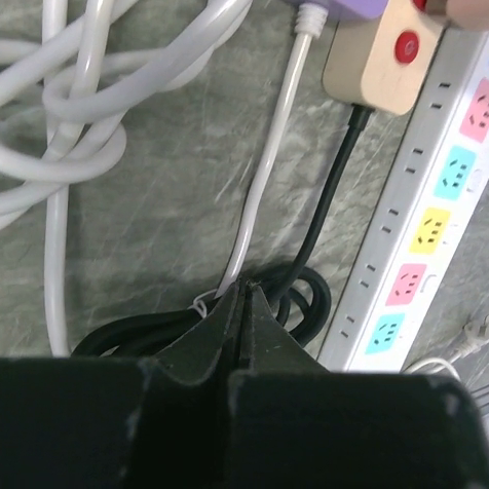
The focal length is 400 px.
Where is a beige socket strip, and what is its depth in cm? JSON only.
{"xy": [364, 73], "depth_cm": 19.0}
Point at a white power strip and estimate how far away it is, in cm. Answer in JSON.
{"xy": [483, 73], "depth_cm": 24.0}
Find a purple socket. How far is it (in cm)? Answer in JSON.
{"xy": [373, 10], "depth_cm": 17.6}
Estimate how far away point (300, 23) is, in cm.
18.0
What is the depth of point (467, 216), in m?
0.30
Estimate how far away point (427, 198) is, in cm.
26.1
